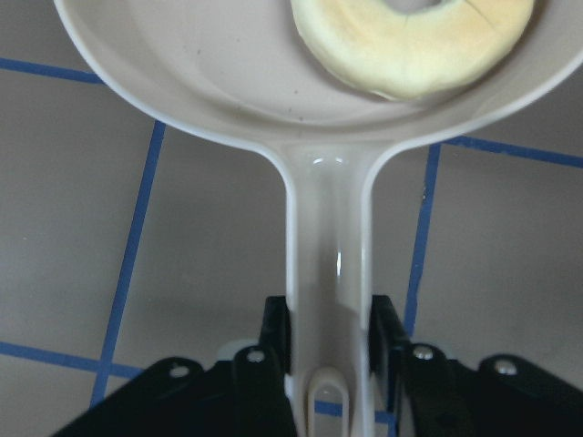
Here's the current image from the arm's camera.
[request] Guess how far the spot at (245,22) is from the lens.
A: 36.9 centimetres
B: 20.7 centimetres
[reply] B: 20.7 centimetres
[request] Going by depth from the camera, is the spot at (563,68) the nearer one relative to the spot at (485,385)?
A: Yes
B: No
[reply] B: No
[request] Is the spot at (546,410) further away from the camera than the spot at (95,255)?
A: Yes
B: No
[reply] B: No
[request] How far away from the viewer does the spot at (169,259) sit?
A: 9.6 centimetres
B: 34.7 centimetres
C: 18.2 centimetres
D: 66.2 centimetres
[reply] B: 34.7 centimetres
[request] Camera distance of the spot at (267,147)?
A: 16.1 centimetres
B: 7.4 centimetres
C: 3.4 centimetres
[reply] A: 16.1 centimetres
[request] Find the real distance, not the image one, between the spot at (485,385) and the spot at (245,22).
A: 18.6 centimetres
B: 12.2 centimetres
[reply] A: 18.6 centimetres
